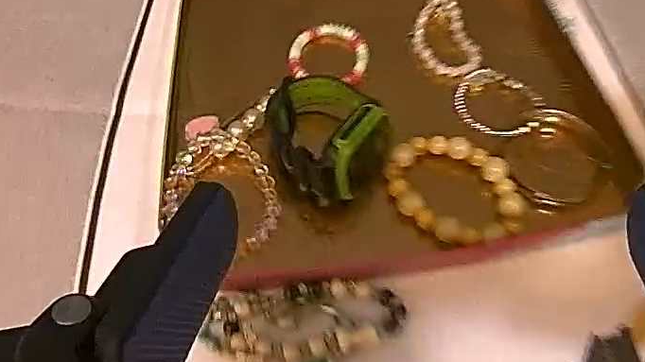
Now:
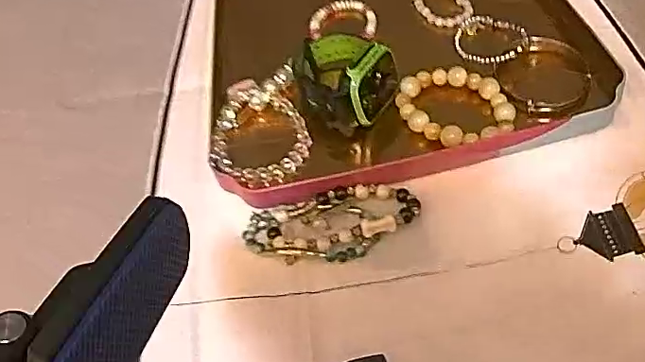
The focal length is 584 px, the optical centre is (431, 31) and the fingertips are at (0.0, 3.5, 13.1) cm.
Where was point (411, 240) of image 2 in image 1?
[392, 354]
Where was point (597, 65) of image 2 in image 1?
[613, 153]
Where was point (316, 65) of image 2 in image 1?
[294, 114]
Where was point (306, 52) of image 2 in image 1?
[284, 97]
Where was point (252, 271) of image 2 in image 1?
out of view
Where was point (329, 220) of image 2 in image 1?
[298, 320]
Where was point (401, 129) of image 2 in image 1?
[387, 205]
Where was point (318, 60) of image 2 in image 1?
[297, 107]
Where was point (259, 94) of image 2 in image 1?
[223, 140]
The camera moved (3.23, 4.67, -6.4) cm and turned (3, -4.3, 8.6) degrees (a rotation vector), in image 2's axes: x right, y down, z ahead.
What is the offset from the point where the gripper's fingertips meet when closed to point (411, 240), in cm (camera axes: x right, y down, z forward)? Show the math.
Same point in image 1: (392, 354)
Lens distortion: too large to triangulate
Depth by eye: about 28.3 cm
Right of the camera: about -1.0 cm
Down from the camera: about 10.6 cm
From the fingertips = (right, down, depth) - fingertips = (-1.0, 10.6, 28.3) - (0.0, 3.5, 13.1) = (-1.0, 7.1, 15.2) cm
Between the fingers? no
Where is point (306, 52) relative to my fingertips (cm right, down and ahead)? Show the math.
Same point in image 1: (284, 97)
Lens distortion: small
Without the rotation = (284, 97) rotated by (-3, 4.3, -8.6) degrees = (342, 145)
Shift in y = 145 - 52 = 93 px
Pixels from centre = 145 - 31 = 114 px
Depth = (focal length * move down - pixels from centre * move ahead) / shift = (584 * 4.67 - 114 * (-6.4)) / 93 = (2727.28 - (-729.6)) / 93 = 3456.88 / 93 = 37.2 cm
Right of the camera: about -8.1 cm
Down from the camera: about 1.4 cm
From the fingertips = (right, down, depth) - fingertips = (-8.1, 1.4, 37.2) - (0.0, 3.5, 13.1) = (-8.1, -2.1, 24.1) cm
Between the fingers? no
